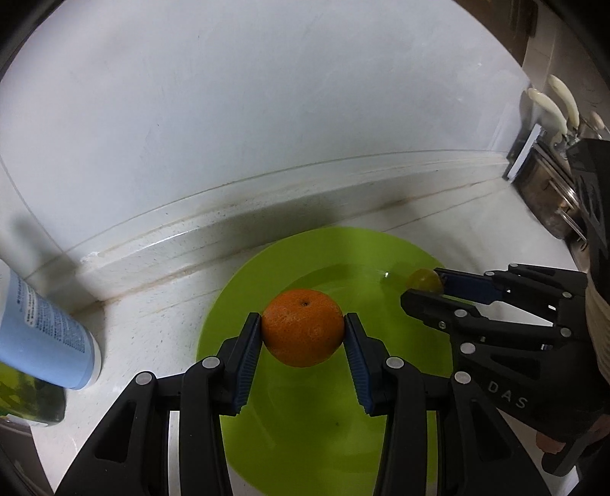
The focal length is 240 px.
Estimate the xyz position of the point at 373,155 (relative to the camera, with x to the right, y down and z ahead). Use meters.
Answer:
(0.068, -0.099, 0.201)

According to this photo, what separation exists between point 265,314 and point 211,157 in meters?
0.108

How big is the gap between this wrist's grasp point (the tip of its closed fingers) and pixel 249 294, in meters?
0.050

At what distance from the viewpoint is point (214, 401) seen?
0.063 m

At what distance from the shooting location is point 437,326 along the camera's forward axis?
0.369 ft

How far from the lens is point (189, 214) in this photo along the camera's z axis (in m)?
0.161

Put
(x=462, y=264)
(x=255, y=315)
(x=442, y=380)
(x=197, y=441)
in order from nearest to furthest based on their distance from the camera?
(x=197, y=441) → (x=442, y=380) → (x=255, y=315) → (x=462, y=264)

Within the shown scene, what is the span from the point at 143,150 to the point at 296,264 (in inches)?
5.43

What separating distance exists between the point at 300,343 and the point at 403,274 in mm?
124

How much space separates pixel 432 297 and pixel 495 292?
48mm

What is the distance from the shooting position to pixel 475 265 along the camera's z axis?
216 mm

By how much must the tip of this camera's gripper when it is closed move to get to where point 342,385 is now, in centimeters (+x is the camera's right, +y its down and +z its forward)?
(2.8, 5.2, 1.2)

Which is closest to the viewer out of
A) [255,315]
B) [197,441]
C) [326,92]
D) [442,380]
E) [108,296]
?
[197,441]

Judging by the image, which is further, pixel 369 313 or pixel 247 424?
pixel 369 313

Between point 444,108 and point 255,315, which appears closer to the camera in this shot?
point 255,315

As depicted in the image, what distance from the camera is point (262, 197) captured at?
18.0cm

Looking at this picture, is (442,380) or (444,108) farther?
(444,108)

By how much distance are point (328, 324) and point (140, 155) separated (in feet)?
0.480

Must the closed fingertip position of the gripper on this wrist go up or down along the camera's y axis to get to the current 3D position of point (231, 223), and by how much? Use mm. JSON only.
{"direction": "up", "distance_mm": 62}

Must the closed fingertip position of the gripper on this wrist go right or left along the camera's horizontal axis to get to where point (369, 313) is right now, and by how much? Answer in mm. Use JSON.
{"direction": "right", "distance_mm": 53}

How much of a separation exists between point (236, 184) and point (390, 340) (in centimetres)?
16.5

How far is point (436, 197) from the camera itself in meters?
0.276

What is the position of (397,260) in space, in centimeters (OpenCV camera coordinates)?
(8.2, 0.1, 19.0)

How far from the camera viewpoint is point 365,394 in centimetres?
7.1

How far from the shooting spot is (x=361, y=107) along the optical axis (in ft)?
0.499

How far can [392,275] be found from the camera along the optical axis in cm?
18.6

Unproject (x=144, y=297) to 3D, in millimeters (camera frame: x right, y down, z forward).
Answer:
(-140, 33, 172)
